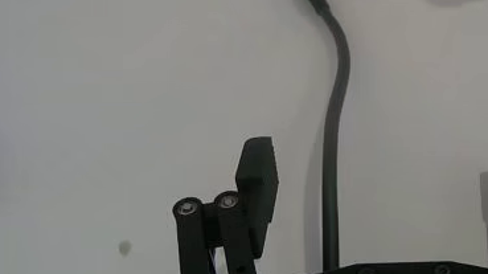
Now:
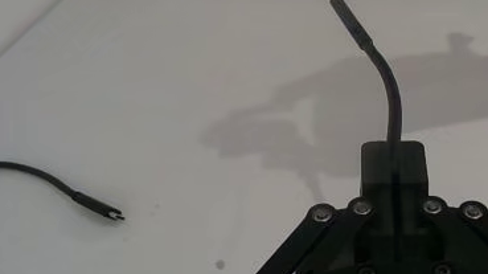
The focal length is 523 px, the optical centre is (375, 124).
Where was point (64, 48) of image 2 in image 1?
out of view
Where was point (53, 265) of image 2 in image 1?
out of view
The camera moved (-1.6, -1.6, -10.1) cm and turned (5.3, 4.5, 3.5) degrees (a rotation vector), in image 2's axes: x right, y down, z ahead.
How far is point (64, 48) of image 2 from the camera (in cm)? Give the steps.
Same point in image 1: out of view, so can't triangulate
Depth ≈ 48.7 cm
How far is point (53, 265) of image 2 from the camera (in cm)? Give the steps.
Same point in image 1: out of view, so can't triangulate
Depth ≈ 33.4 cm
